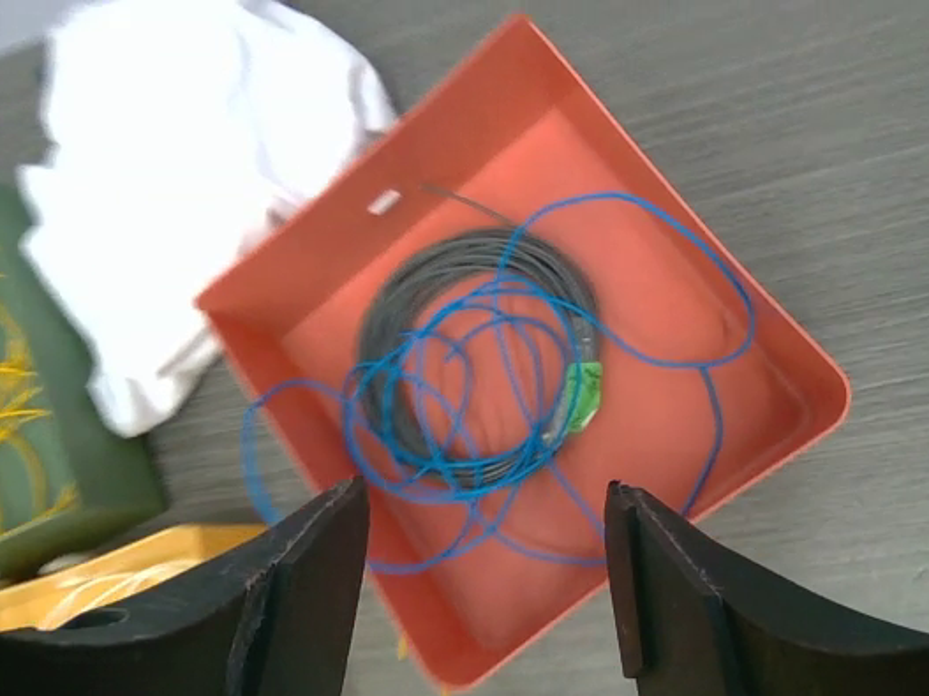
How far do I shift left or right to line up with the white cloth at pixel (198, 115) (cm)?
13.3 left
Check the distance from my fingertips to the orange tray at pixel (515, 133). Answer in cm. Just the number.
23.2
What advance is still needed to bring the fingertips level with the white cloth (cm)? Just the number.
21.8
